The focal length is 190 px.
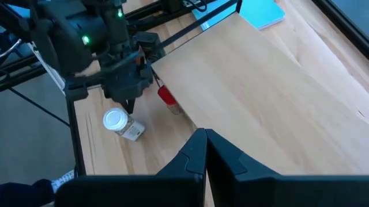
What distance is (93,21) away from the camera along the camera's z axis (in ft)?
0.72

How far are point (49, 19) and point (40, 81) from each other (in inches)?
63.67

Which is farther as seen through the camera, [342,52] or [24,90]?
[24,90]

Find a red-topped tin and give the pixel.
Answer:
(166, 94)

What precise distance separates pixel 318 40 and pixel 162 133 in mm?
459

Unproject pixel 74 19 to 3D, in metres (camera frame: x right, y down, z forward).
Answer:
(-0.123, -0.093, 0.201)

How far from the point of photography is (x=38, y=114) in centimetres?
135.7

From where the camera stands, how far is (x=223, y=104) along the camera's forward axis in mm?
303

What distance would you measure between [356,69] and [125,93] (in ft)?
1.71

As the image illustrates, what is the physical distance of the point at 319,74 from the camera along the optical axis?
444 millimetres

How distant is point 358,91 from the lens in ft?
1.37

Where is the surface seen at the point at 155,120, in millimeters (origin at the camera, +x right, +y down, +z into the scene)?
(-80, 41, 457)

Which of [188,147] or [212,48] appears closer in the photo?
[188,147]

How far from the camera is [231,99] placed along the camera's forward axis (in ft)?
1.00

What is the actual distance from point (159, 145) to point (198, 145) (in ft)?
1.21

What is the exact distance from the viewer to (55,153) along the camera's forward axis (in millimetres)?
1235

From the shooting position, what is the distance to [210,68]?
13.00 inches

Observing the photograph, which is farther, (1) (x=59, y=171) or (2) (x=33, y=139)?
(2) (x=33, y=139)
